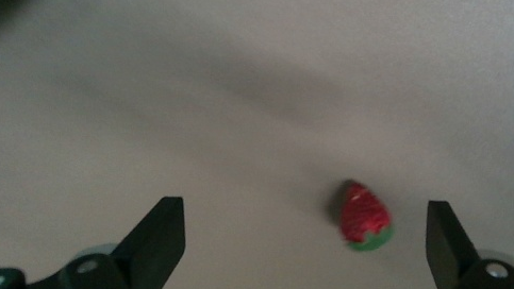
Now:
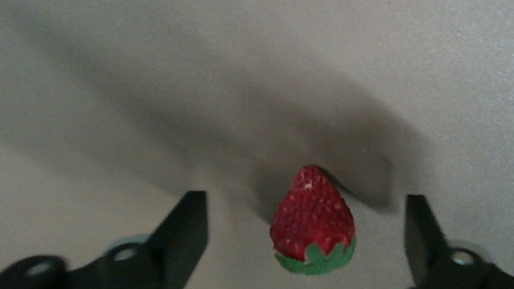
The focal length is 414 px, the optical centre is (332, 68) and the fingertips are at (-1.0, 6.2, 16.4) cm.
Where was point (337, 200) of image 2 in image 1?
[376, 201]
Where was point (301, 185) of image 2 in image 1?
[352, 197]
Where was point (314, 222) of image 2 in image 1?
[365, 218]
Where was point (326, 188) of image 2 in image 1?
[367, 196]
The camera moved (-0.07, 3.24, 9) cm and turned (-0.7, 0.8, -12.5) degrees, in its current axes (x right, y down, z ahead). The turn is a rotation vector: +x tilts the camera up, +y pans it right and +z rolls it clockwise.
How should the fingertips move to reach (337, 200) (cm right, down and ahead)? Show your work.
In image 1: (376, 201)
Lens distortion: small
With the camera's turn undone = (376, 201) rotated by (0.7, -0.8, 12.5) degrees = (341, 201)
Parallax in x = 341 - 337 = 4 px, too small to triangulate
Estimated depth ≈ 14.5 cm
Right of the camera = (x - centre x) * depth / focal length = (337 - 332) * 14.5 / 414 = 0.2 cm
Down from the camera = (y - centre y) * depth / focal length = (200 - 68) * 14.5 / 414 = 4.6 cm
Offset = (right, down, depth) - fingertips = (0.2, 4.6, 14.5) - (-1.0, 6.2, 16.4) = (1.2, -1.6, -1.9) cm
Between the fingers? maybe
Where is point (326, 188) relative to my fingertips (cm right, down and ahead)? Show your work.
In image 1: (367, 196)
Lens distortion: small
With the camera's turn undone = (367, 196) rotated by (0.7, -0.8, 12.5) degrees = (333, 194)
Parallax in x = 333 - 326 = 7 px, too small to triangulate
Estimated depth ≈ 14.6 cm
Right of the camera = (x - centre x) * depth / focal length = (326 - 332) * 14.6 / 414 = -0.2 cm
Down from the camera = (y - centre y) * depth / focal length = (188 - 68) * 14.6 / 414 = 4.2 cm
Offset = (right, down, depth) - fingertips = (-0.2, 4.2, 14.6) - (-1.0, 6.2, 16.4) = (0.8, -2.0, -1.8) cm
Between the fingers? no
